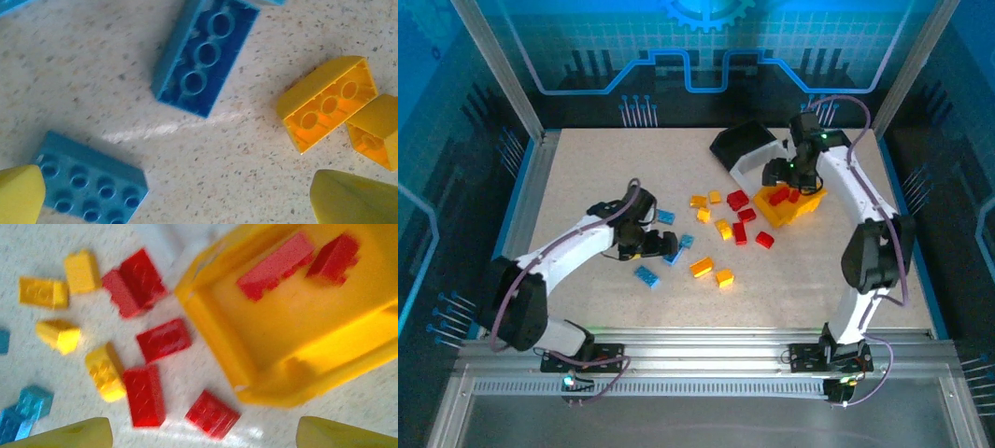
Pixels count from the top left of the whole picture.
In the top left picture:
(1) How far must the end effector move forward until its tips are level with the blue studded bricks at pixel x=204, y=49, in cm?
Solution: 6.9 cm.
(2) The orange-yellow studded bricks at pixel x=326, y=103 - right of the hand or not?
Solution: Yes.
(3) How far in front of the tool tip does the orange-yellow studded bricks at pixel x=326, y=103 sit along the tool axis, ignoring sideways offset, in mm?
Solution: 83 mm.
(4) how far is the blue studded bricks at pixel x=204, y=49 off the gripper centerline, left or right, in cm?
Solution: 1.4 cm right.
